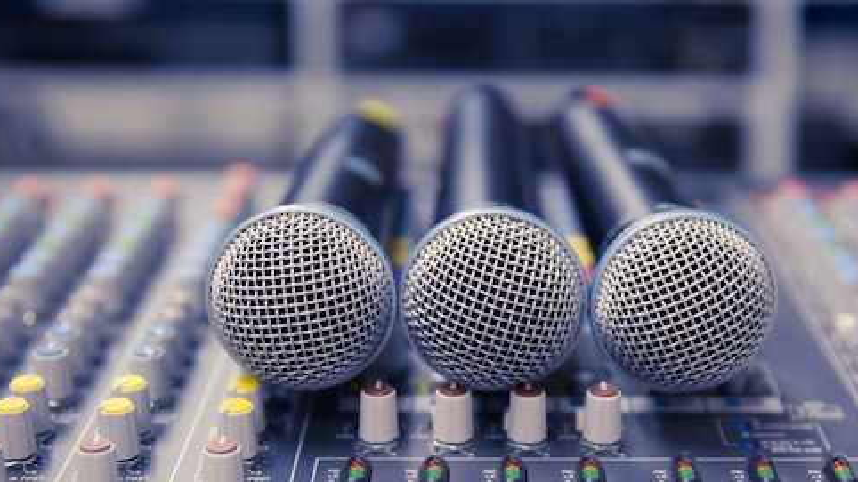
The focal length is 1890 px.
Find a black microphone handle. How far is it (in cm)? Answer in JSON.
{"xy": [611, 169], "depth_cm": 60.8}
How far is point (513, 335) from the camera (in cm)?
52.5
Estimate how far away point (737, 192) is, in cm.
75.9
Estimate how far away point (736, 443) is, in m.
0.53
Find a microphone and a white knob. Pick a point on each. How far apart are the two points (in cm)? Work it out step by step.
Microphone: pixel (492, 260), depth ≈ 52.7 cm
White knob: pixel (97, 472), depth ≈ 49.2 cm
Difference in the image plane ≈ 11.8 cm
Depth difference = 52.7 − 49.2 = 3.5 cm
Distance = √(difference in the image plane² + depth difference²) = √(11.8² + 3.5²) = 12.3 cm
